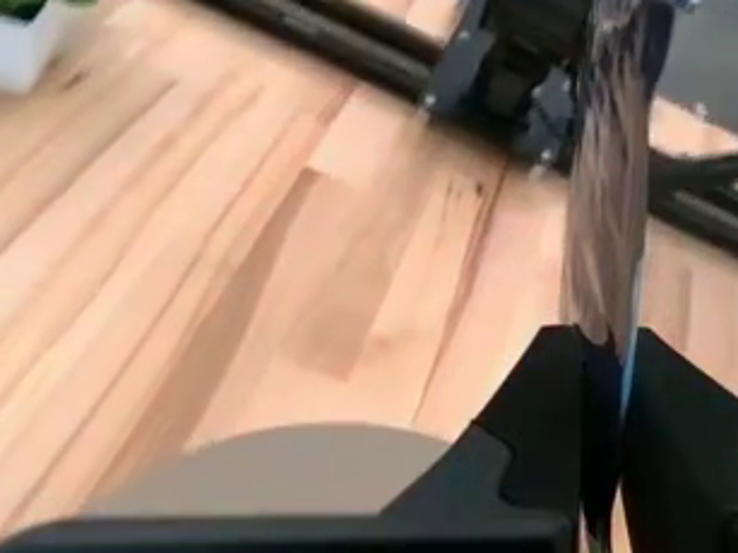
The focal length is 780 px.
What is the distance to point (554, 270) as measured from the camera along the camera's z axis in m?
0.59

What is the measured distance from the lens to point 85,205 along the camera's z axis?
0.52 meters

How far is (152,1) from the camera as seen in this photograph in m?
0.65

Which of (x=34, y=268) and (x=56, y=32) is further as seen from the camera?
(x=56, y=32)

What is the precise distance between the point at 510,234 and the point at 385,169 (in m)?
0.11

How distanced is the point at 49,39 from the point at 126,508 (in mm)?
308

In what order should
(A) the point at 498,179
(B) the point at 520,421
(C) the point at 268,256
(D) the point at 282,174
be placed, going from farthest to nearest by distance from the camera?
(A) the point at 498,179, (D) the point at 282,174, (C) the point at 268,256, (B) the point at 520,421

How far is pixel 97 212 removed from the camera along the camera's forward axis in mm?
518

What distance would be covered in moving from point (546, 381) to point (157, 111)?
53.7 cm

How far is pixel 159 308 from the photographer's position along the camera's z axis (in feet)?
1.60

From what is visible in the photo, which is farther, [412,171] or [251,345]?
[412,171]

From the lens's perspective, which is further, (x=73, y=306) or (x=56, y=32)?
(x=56, y=32)

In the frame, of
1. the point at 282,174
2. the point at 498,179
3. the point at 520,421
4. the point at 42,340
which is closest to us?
the point at 520,421

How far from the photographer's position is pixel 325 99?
0.63 m

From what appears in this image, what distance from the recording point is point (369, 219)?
57.0 cm

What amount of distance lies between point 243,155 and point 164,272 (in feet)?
0.38

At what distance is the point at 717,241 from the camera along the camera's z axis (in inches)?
25.73

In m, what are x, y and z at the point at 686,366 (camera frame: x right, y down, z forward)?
(0.037, 0.011, 0.086)

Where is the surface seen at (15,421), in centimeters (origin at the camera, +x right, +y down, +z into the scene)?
(-17.1, 7.1, 43.3)

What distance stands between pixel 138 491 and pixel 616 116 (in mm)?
389

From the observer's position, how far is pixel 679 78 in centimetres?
240.4

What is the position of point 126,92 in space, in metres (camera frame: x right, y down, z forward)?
(-0.166, -0.130, 0.583)

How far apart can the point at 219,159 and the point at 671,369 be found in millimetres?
511
